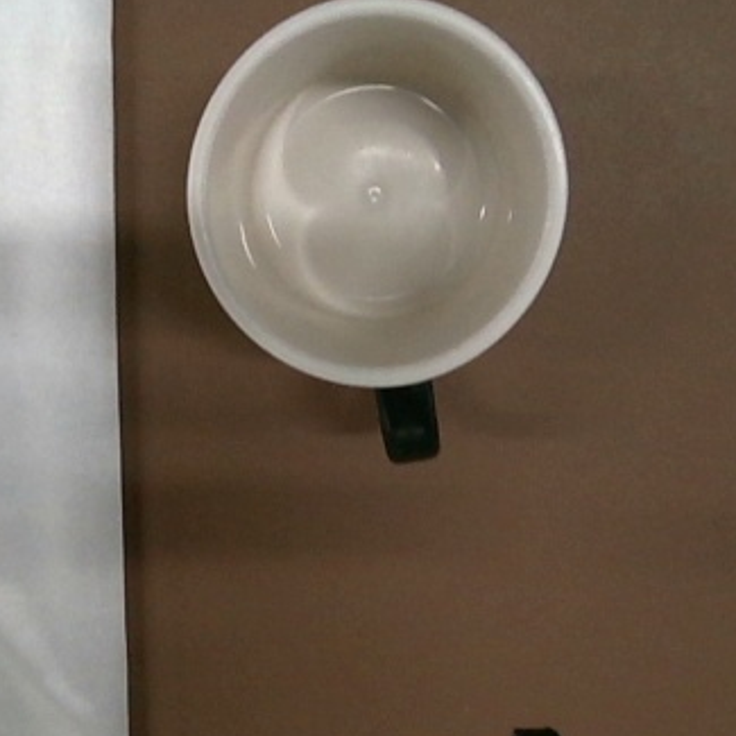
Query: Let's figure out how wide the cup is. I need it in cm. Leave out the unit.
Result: 9.4
